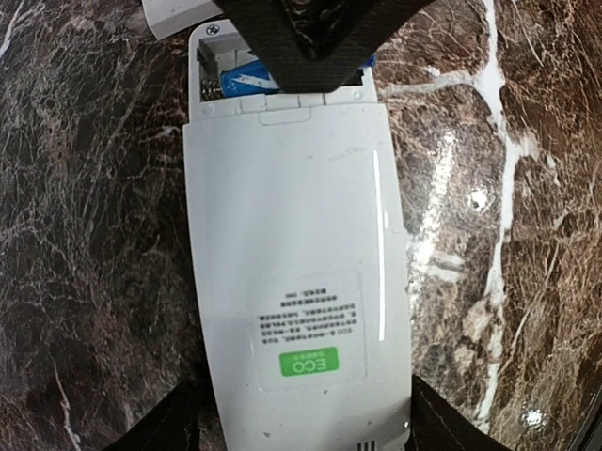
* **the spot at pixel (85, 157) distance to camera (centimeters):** 9.5
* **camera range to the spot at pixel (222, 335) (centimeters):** 7.7
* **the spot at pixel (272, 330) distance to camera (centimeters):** 7.6
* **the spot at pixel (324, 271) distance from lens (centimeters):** 7.7
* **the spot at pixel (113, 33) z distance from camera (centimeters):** 9.5
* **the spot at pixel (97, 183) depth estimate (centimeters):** 9.5
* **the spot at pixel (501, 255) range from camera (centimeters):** 9.4
